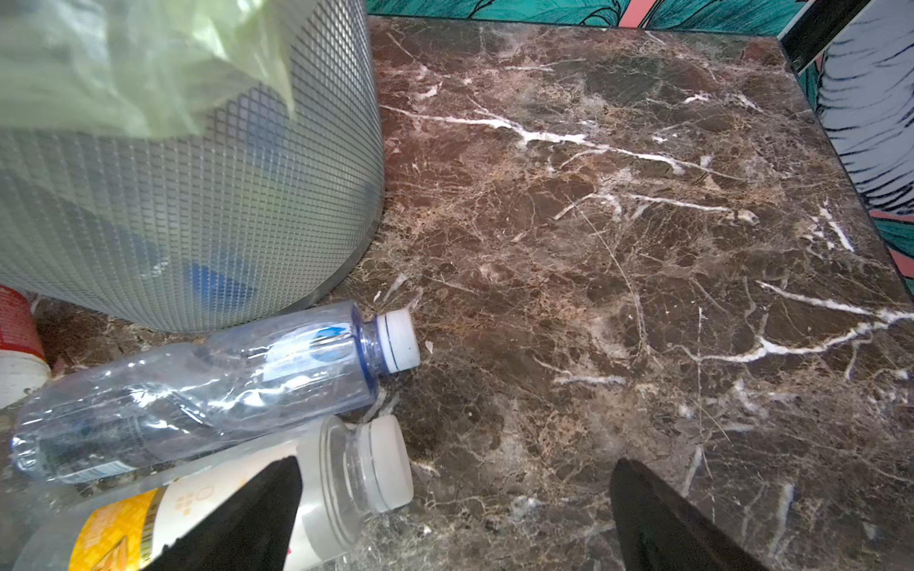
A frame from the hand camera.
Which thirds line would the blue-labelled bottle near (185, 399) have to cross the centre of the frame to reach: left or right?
right

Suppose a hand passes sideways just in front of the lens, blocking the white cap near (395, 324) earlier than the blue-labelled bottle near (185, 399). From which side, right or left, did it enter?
right

